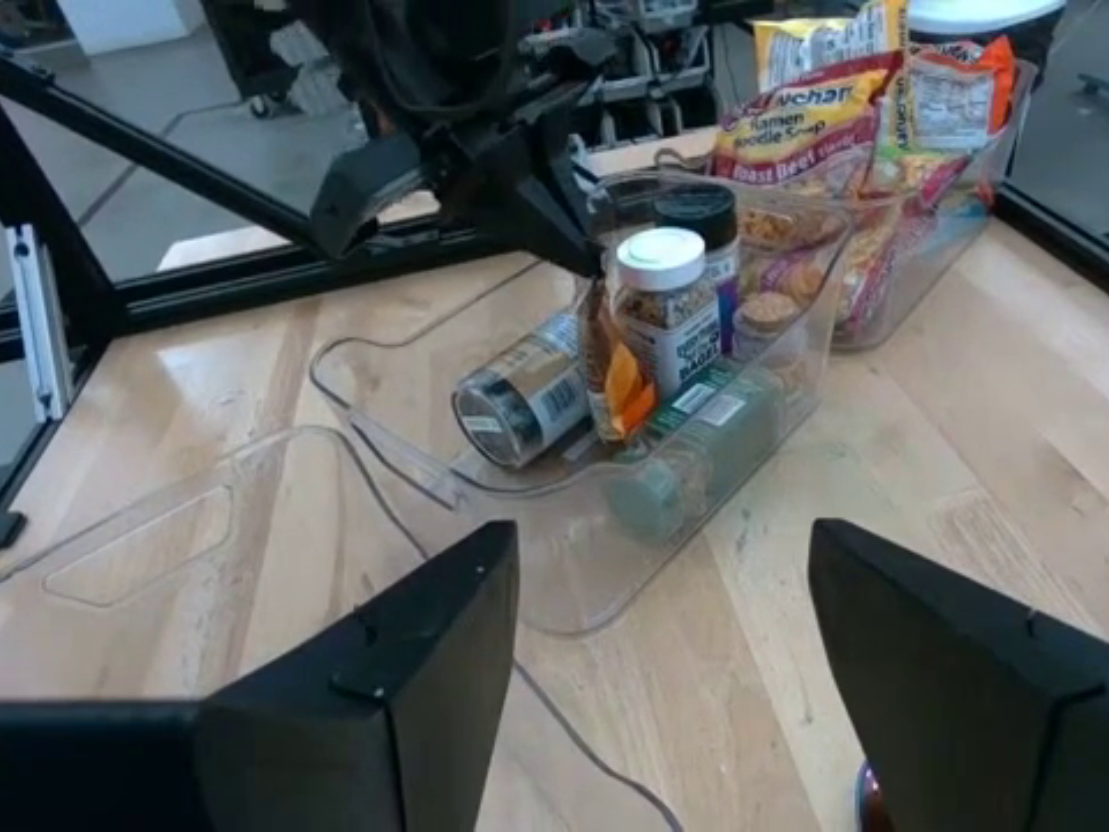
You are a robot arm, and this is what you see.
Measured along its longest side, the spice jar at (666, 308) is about three inches.
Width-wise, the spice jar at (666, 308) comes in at two inches.
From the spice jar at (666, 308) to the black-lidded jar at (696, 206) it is three inches.
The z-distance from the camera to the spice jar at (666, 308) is fourteen inches.
